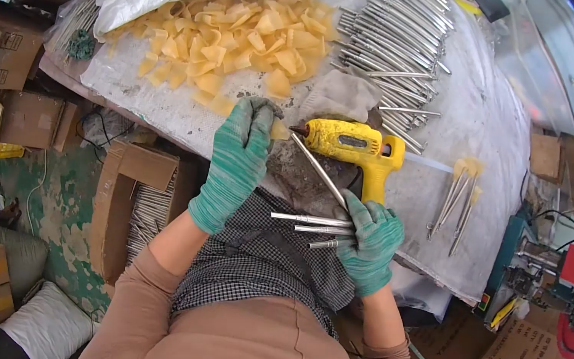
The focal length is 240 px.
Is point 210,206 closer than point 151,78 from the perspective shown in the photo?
Yes

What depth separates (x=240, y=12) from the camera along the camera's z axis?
0.949 feet

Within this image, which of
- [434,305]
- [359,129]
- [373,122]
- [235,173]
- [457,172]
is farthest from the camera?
[434,305]

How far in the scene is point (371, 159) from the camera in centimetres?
30.3

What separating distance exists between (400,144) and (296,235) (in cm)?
24.2

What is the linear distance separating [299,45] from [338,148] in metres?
0.176

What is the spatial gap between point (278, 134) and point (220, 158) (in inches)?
2.74

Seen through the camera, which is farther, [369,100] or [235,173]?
[369,100]

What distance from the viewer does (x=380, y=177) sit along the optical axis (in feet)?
1.045

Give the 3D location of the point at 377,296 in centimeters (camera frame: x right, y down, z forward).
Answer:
(13.0, 15.8, 28.1)

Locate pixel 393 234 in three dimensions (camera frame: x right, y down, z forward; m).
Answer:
(0.127, 0.062, 0.253)

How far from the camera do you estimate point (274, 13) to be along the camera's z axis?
28.8 centimetres

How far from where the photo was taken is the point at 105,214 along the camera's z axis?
0.535 m

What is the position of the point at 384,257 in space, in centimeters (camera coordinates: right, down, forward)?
(11.7, 8.9, 25.2)

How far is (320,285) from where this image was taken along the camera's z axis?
42.9 cm

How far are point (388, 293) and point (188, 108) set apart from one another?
40.1cm

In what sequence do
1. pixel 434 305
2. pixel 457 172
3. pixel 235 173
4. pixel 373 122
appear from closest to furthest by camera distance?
pixel 235 173 → pixel 373 122 → pixel 457 172 → pixel 434 305

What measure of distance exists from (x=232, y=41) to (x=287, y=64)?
0.291ft

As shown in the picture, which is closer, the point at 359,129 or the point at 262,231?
the point at 359,129

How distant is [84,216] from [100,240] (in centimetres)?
48.6

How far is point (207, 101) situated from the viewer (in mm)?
326

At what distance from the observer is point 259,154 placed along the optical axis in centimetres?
23.6

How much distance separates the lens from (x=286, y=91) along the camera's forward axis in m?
0.337
